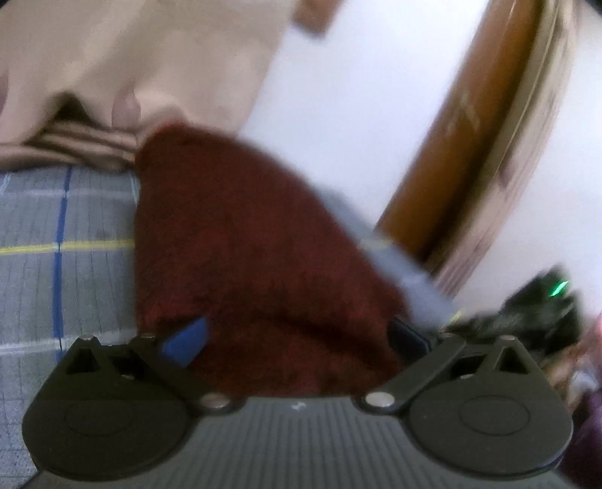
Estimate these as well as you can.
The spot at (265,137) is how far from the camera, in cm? Around 51.5 centimetres.
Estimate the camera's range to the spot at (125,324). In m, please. The depth is 0.202 metres.
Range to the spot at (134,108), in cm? About 30.3 centimetres.
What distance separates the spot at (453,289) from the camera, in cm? 133.5 centimetres, roughly.
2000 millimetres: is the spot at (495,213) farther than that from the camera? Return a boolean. false
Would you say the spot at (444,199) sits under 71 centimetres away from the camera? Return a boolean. false
